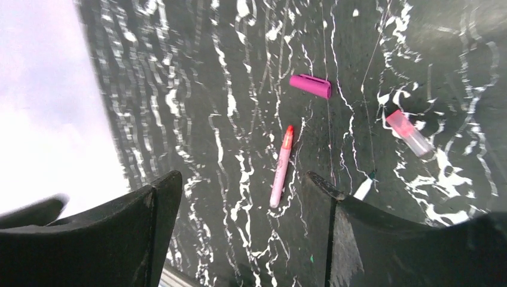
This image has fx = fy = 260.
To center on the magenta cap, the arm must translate right.
